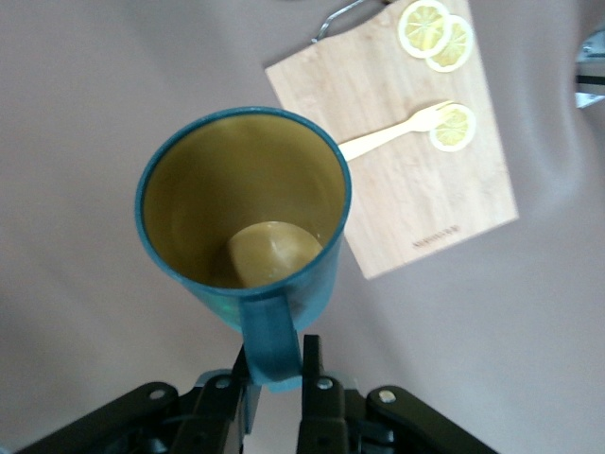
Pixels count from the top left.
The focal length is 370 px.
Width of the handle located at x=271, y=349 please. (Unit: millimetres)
about 18 millimetres

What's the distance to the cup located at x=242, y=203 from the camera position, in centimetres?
about 19.8 centimetres

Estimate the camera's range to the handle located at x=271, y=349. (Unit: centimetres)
about 12.1 centimetres

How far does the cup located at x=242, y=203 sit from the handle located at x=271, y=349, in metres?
about 0.097 metres

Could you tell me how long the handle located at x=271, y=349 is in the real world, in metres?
about 0.032 metres

